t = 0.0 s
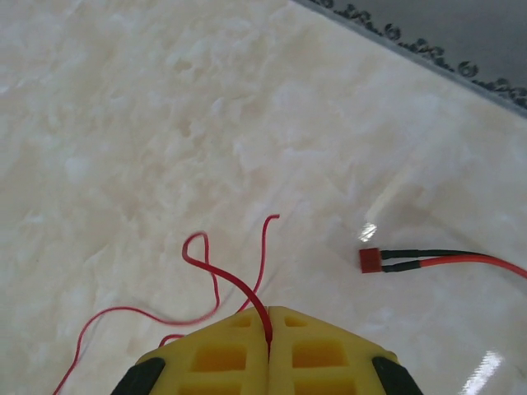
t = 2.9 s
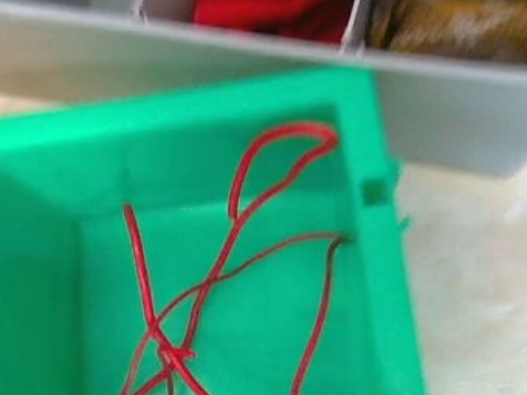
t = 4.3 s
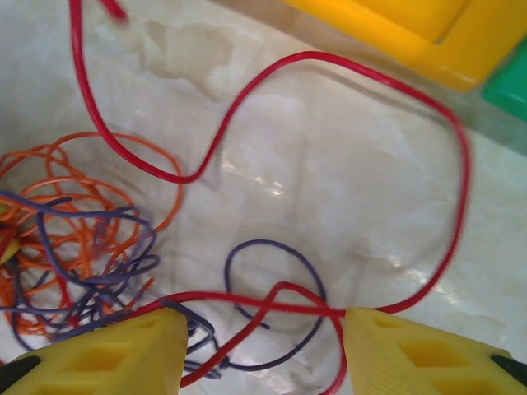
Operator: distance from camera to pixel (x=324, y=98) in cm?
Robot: approximately 12.4 cm
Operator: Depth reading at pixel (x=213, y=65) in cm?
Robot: approximately 13.0 cm
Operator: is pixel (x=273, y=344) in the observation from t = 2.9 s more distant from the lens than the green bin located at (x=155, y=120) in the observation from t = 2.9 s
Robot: yes
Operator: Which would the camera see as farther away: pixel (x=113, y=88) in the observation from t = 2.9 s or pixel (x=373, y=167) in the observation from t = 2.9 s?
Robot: pixel (x=113, y=88) in the observation from t = 2.9 s
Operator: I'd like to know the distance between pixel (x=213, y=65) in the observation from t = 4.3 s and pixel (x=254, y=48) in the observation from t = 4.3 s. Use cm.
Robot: approximately 1.8 cm
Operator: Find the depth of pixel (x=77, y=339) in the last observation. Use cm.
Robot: approximately 7.1 cm
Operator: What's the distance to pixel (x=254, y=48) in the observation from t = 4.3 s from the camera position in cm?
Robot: approximately 12.8 cm
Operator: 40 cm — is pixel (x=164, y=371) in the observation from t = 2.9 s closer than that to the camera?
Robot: yes
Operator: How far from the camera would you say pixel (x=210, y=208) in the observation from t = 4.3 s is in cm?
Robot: approximately 13.1 cm
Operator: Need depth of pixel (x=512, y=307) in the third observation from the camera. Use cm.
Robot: approximately 11.4 cm
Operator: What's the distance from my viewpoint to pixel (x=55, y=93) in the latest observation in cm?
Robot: approximately 14.1 cm
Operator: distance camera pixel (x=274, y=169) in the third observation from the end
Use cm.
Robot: approximately 20.5 cm
